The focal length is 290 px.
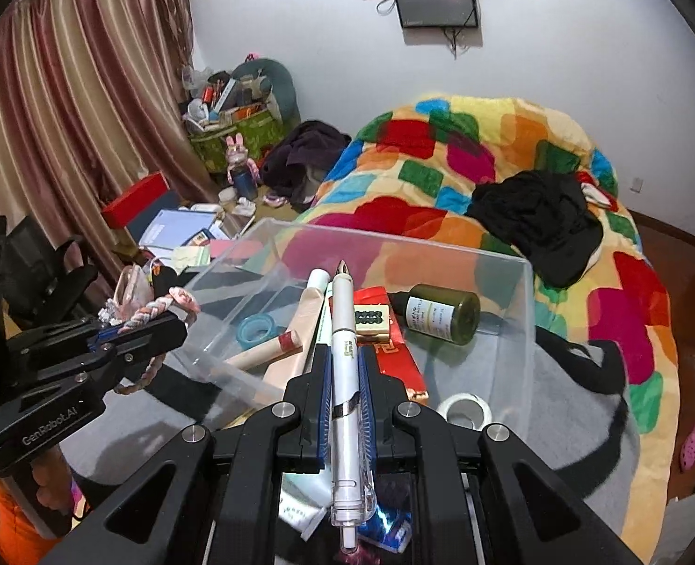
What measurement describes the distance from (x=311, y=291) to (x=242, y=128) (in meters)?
1.544

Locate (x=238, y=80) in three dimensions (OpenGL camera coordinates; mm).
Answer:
(-689, 1296, -1421)

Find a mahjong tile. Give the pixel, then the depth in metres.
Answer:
(370,319), 0.223 metres

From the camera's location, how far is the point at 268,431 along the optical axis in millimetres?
67

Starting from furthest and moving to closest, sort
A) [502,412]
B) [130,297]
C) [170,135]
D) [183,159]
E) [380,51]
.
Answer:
[183,159]
[170,135]
[380,51]
[130,297]
[502,412]

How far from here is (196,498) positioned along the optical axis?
0.152 feet

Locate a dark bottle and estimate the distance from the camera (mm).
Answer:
(442, 314), 202 mm

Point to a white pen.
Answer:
(344, 347)

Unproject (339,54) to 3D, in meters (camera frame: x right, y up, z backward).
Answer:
(-0.037, 1.311, -1.281)

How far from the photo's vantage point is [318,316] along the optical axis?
257 mm

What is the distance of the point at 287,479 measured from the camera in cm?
16.0

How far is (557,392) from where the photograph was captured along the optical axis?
171 millimetres

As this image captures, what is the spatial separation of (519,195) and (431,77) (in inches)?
45.75

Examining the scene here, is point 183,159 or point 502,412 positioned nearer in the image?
point 502,412

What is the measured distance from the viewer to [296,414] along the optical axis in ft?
0.245

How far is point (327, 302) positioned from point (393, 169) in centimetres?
47.9

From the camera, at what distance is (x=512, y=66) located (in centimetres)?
97.7

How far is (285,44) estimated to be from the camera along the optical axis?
51.45 inches

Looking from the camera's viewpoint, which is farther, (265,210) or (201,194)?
(201,194)

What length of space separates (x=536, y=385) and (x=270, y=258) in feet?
0.931
